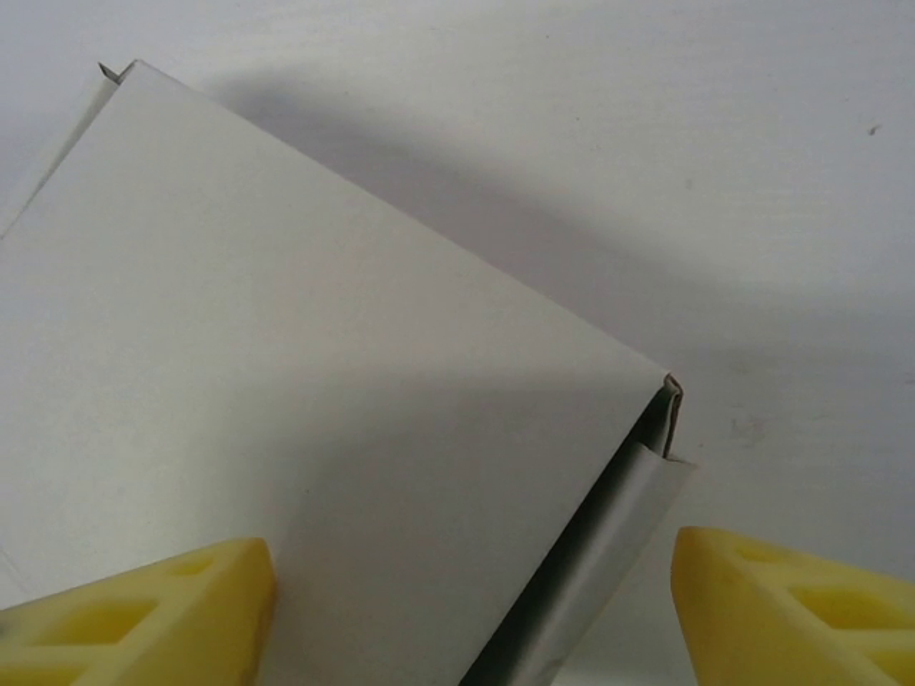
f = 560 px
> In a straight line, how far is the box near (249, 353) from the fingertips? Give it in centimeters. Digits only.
5.0
